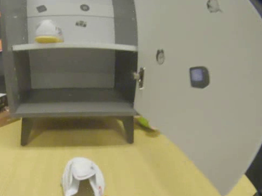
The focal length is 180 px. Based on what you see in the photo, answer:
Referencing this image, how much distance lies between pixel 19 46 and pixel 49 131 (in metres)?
0.343

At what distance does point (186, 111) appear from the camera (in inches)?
12.09

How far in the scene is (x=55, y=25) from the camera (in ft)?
1.339

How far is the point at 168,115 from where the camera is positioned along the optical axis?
35.4 cm

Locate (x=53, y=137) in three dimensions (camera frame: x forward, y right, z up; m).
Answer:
(0.510, -0.246, -0.142)

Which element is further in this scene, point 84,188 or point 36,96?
point 36,96

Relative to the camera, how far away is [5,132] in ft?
1.624

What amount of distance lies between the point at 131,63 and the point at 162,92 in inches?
7.91

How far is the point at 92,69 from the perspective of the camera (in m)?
0.693

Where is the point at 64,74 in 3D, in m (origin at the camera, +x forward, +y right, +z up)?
(0.659, -0.248, 0.114)

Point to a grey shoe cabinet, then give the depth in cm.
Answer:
(70, 33), 63.8 cm

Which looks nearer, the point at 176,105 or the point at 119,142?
the point at 176,105

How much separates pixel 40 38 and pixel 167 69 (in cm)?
29.9

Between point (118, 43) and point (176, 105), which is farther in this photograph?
point (118, 43)

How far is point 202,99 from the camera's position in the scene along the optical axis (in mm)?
274

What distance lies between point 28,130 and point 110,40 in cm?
51.2

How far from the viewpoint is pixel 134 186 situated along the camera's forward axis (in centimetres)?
34.3

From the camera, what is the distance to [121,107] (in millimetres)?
495
